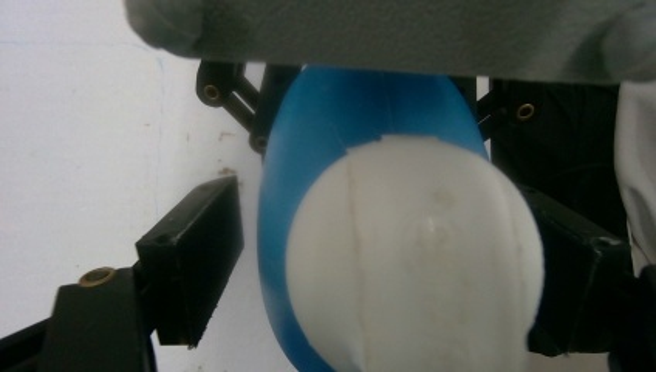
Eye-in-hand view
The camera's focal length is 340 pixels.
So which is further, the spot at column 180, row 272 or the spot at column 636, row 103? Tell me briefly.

The spot at column 636, row 103 lies farther out.

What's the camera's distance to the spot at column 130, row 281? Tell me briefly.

It's roughly 64mm from the lens.

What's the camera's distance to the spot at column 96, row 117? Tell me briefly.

The depth is 303mm.

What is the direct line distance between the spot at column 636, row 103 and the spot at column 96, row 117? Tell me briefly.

Close to 564mm.

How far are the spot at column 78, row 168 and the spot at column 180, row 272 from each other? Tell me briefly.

Close to 303mm.

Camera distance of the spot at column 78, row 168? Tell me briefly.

Maybe 299mm.

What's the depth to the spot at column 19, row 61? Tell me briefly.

Depth: 305mm.

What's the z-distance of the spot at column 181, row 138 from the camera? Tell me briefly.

Its depth is about 303mm.

